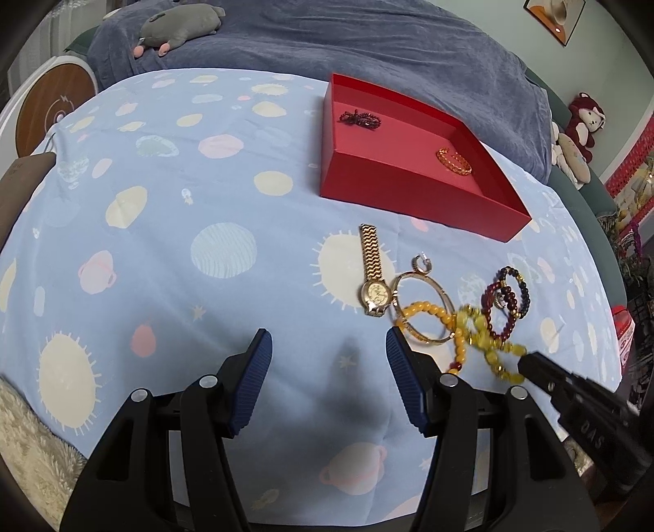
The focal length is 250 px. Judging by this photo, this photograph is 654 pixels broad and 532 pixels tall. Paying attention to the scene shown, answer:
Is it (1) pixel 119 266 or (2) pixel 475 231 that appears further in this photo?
(2) pixel 475 231

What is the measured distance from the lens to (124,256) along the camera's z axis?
5.38 inches

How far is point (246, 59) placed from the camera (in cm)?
61.7

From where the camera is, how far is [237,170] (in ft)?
0.674

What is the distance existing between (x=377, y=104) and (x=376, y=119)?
61 millimetres

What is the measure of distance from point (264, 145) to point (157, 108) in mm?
202

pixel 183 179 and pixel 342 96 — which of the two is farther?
pixel 342 96

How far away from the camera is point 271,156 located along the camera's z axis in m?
0.226

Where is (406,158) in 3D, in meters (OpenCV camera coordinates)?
(0.100, -0.136, 0.289)

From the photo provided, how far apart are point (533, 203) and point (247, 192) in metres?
0.534

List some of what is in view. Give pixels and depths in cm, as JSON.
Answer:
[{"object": "light blue planet-print cloth", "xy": [163, 245], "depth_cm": 15.0}]

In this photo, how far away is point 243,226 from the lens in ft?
0.577

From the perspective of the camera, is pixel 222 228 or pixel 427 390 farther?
pixel 222 228

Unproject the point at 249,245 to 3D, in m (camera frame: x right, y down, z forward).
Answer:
(-0.054, -0.014, 0.169)

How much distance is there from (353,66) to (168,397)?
0.986m

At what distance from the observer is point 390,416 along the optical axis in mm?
130

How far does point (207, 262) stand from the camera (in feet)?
0.504

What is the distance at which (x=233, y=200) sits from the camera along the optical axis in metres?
0.186
